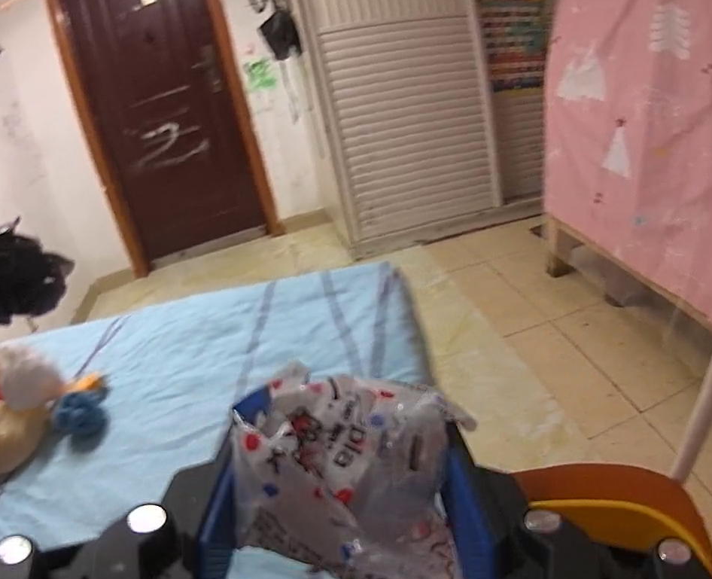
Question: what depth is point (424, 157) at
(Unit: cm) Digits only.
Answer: 199.7

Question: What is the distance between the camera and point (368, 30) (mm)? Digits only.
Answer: 1693

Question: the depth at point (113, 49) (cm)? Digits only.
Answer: 199.4

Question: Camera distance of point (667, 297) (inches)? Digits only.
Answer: 43.5

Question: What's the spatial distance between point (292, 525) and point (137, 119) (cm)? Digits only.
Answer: 260.5

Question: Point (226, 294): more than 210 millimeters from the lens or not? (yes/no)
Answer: Yes.

